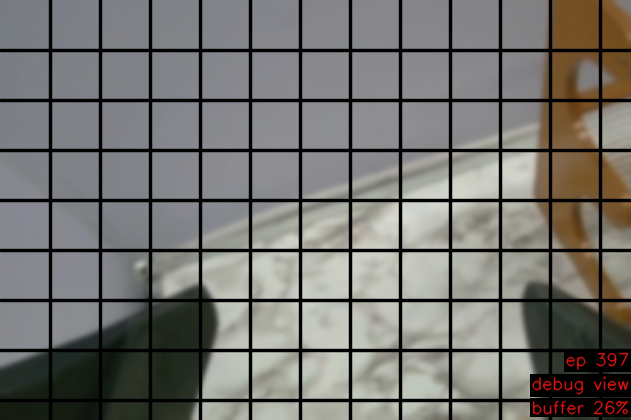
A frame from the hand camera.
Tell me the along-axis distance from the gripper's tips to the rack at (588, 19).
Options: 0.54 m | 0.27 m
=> 0.27 m
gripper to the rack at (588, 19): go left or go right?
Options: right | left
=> right
